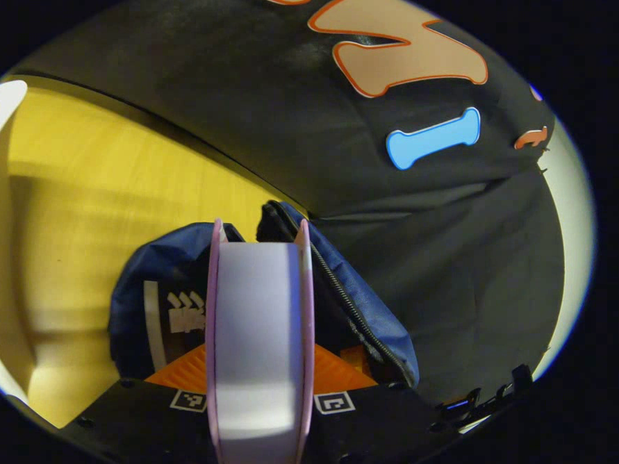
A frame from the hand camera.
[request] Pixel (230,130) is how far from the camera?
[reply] ~320 millimetres
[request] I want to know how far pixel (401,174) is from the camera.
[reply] ~550 millimetres
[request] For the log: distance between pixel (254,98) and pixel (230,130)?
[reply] ~86 millimetres
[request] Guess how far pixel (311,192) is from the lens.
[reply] ~592 millimetres
